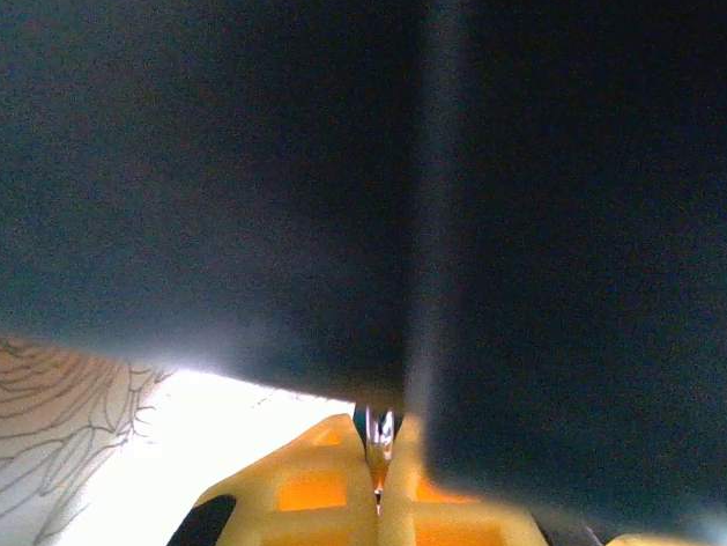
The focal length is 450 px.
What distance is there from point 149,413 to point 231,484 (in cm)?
3.4

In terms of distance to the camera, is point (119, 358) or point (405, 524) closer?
point (405, 524)

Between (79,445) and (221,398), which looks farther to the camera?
(221,398)

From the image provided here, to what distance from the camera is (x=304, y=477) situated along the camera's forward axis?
7.1 cm

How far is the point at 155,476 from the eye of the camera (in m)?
0.09

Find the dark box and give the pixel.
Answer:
(342, 169)

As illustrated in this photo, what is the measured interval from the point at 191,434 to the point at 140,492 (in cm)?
1.7

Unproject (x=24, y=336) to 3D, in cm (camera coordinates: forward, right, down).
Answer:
(6.4, -4.8, 0.9)

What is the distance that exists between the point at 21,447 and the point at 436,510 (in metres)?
0.06

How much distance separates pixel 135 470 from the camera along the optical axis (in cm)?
8.8

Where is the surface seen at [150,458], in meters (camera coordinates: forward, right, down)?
(0.092, -0.044, 0.038)

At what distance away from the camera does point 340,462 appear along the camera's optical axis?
0.07 m

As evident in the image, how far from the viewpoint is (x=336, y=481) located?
0.07 m

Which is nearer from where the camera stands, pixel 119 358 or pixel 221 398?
pixel 119 358

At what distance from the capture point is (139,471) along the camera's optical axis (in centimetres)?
8.9

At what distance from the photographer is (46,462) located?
0.226 ft

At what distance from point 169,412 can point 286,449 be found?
3.4cm

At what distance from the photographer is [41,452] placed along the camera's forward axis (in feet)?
0.22
